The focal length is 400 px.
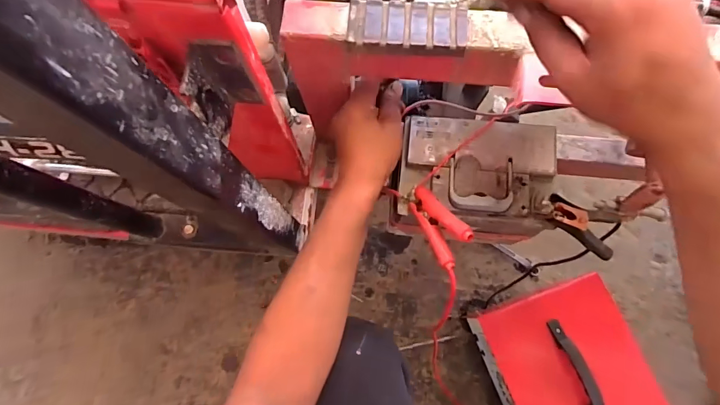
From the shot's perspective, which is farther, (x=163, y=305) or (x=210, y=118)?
(x=163, y=305)

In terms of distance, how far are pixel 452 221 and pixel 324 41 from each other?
21.0cm

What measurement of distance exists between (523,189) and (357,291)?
19.05 inches

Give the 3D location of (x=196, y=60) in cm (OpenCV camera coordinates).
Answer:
(-11.4, -9.9, 28.2)

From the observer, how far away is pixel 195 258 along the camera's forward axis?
874 mm

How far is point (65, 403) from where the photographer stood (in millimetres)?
811

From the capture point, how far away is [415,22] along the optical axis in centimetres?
35.8

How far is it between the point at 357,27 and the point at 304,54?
63 mm

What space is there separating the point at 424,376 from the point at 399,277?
0.207 meters

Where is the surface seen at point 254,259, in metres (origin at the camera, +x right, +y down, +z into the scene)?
(-0.231, 0.127, 0.879)

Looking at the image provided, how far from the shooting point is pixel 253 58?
1.004ft

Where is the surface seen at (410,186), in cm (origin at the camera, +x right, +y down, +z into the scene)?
(6.0, -1.9, 47.4)

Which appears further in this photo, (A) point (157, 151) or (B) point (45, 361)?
(B) point (45, 361)

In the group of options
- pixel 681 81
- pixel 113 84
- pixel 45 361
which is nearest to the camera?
pixel 113 84

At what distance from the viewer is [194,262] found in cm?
87.2

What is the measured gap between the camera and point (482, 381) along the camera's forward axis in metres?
0.809

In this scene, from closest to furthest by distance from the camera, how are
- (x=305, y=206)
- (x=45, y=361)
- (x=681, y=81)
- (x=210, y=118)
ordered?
(x=681, y=81) < (x=210, y=118) < (x=305, y=206) < (x=45, y=361)

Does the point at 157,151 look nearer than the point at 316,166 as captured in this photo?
Yes

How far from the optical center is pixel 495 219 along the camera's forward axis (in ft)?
1.488

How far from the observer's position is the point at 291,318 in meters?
0.393

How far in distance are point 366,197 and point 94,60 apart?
0.979ft

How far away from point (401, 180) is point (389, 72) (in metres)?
0.127

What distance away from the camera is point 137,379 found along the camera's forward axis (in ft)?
2.699
